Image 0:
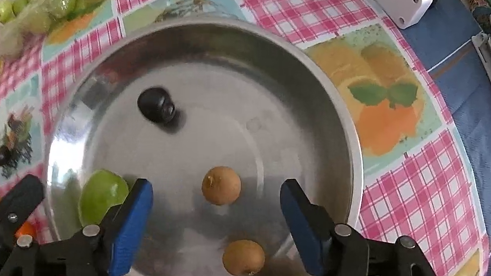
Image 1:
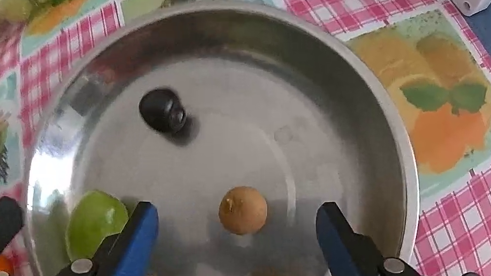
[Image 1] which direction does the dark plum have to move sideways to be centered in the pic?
right

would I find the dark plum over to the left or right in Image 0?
left

